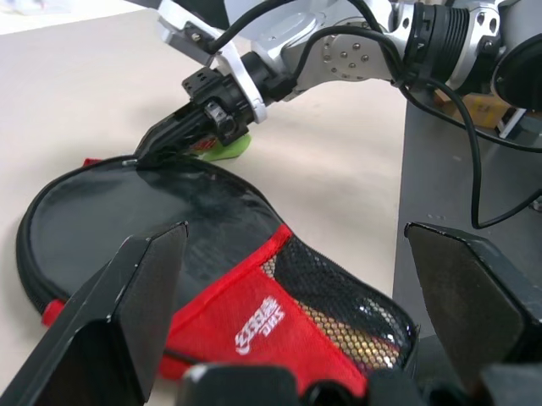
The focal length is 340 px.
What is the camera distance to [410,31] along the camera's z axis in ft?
0.793

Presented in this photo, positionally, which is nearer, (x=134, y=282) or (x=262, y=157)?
(x=134, y=282)

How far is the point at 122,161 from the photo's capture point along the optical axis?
0.286m

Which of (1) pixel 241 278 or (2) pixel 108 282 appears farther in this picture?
(1) pixel 241 278

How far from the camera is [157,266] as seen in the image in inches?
3.09

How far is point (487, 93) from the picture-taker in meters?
0.266

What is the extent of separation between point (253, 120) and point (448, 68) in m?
0.156

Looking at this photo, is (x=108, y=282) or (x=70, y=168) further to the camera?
(x=70, y=168)

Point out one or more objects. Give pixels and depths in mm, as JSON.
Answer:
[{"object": "table tennis paddle", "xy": [331, 326], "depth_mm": 194}]

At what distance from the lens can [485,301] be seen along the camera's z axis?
0.069 m

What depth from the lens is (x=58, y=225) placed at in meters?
0.228

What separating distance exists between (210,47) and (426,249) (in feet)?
0.714

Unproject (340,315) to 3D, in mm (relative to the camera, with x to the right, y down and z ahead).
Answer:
(41, 67, 200)

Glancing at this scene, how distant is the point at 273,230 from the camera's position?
251mm

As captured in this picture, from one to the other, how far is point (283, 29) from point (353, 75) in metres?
0.071

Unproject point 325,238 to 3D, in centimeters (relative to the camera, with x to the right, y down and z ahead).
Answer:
(4.7, 2.9, 28.8)

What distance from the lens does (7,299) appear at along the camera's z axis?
0.195 meters
